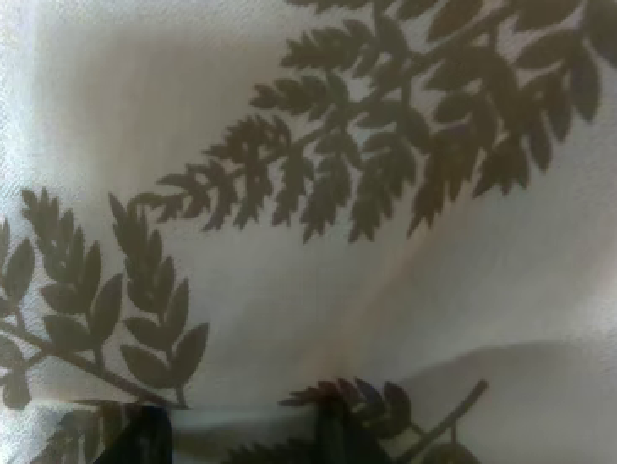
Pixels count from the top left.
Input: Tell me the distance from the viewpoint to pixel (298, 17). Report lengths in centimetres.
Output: 8.0cm
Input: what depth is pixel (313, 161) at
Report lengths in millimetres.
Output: 82mm
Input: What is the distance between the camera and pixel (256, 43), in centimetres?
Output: 8.0cm
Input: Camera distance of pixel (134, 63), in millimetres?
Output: 80mm
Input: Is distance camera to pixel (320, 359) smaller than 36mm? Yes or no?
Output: no
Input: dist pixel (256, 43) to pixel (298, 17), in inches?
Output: 0.3in
